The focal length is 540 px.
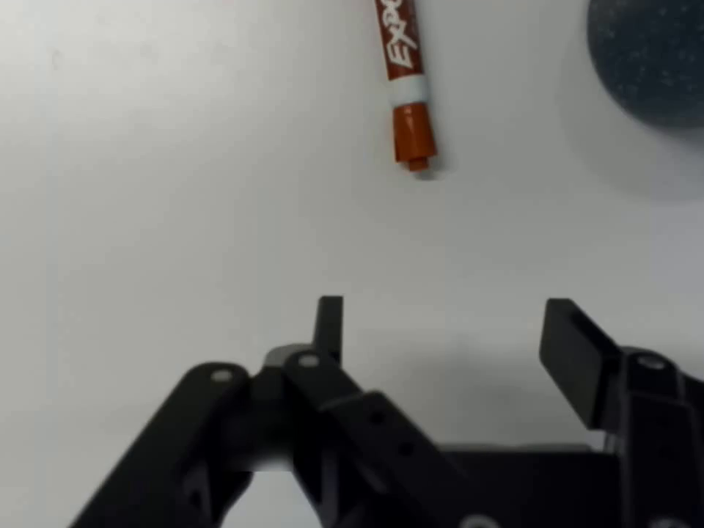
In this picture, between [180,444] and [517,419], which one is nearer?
[180,444]

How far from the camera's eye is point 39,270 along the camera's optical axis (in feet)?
0.811

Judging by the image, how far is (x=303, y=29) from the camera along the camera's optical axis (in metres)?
0.239

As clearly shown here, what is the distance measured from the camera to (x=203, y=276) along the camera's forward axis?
25.1 centimetres

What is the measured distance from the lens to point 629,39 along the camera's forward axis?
214 mm

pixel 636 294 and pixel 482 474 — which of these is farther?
pixel 636 294

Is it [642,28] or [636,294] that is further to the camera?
[636,294]

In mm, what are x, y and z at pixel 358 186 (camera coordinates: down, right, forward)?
(-36, 3, 249)

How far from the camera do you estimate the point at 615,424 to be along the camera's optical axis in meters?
0.102

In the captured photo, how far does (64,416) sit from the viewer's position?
0.841 feet

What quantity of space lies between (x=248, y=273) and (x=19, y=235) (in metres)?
0.106

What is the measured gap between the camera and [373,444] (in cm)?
8.8

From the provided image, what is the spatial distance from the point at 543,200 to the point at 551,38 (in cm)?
7.3

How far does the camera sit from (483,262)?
0.256m

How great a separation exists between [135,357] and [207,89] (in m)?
0.130

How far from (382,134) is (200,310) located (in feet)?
0.387

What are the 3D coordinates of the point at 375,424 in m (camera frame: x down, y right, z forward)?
(0.028, 0.004, 0.093)

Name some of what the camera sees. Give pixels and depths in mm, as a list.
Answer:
- marker [408, 87]: 238 mm
